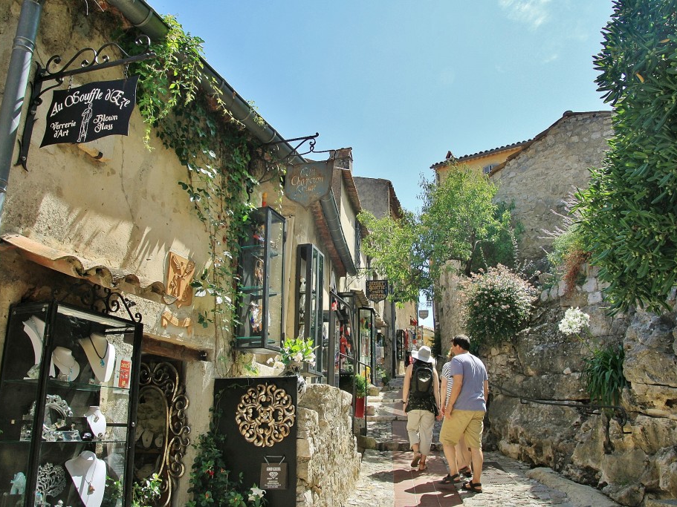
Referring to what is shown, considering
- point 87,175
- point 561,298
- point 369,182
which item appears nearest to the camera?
point 87,175

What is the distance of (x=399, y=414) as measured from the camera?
45.3 ft

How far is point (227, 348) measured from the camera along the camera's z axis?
6291 millimetres

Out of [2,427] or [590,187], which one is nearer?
[2,427]

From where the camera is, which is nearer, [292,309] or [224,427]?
[224,427]

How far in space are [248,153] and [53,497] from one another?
4344 mm

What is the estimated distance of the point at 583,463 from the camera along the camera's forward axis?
27.7 ft

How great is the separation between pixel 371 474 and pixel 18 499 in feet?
19.2

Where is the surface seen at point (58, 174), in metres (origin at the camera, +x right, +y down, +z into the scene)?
(-2.10, -0.60, 4.33)

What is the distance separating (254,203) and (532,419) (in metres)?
6.66

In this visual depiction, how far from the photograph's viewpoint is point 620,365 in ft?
28.9

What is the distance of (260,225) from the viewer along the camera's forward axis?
6.96m

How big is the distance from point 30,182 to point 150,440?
2996 millimetres

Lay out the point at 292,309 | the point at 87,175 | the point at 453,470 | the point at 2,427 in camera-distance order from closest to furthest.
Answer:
1. the point at 2,427
2. the point at 87,175
3. the point at 453,470
4. the point at 292,309

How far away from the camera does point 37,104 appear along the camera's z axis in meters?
4.07

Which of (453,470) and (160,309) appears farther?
(453,470)

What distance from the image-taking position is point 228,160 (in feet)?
21.9

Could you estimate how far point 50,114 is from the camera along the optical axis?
13.4 ft

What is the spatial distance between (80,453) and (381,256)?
14017mm

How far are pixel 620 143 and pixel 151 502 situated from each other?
211 inches

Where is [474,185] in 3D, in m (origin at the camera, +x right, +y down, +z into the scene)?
(4.14, -2.08, 17.33)

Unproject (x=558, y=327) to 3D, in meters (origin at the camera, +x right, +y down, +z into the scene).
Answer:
(4.38, 1.48, 11.29)

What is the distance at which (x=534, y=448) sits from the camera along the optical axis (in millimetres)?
9800
